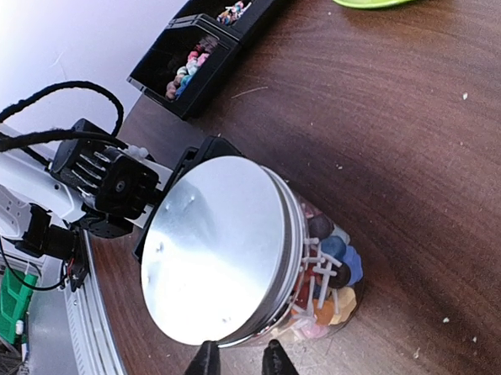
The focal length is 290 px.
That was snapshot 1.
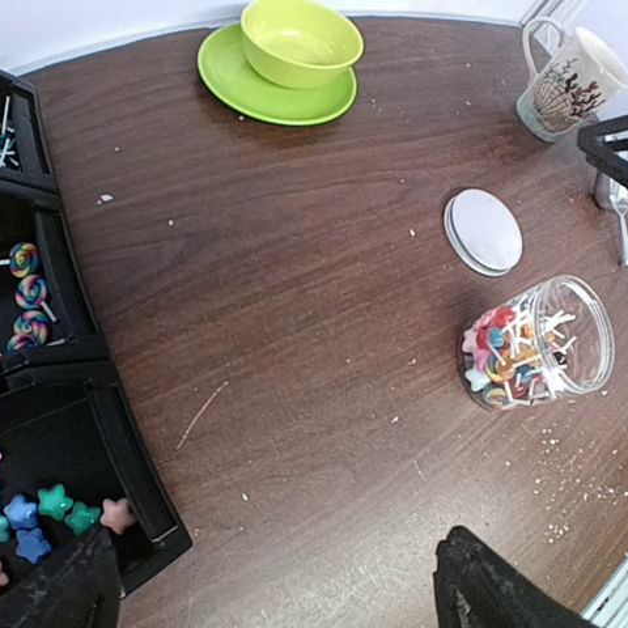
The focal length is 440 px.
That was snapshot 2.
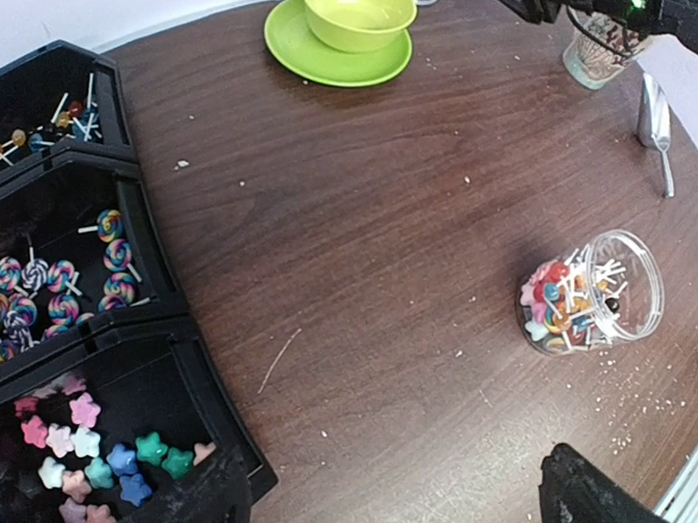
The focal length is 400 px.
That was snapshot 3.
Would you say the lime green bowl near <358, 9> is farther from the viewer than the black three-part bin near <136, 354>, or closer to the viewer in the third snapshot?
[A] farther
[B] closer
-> [A] farther
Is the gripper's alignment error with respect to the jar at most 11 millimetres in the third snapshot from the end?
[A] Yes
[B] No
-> [B] No
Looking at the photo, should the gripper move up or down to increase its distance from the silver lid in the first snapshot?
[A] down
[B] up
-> [A] down
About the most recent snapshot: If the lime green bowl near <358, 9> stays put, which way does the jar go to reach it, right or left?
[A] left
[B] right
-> [A] left
